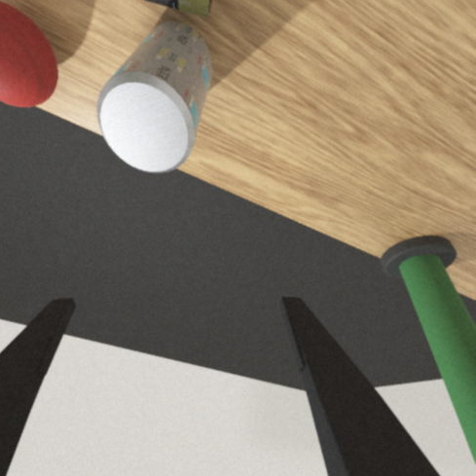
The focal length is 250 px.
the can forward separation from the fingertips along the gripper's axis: 10.1 centimeters
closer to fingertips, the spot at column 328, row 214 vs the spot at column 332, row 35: the spot at column 332, row 35
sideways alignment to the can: left: 1.4 centimeters
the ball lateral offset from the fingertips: left: 13.5 centimeters
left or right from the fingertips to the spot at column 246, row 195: right
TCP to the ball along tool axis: 17.5 centimeters
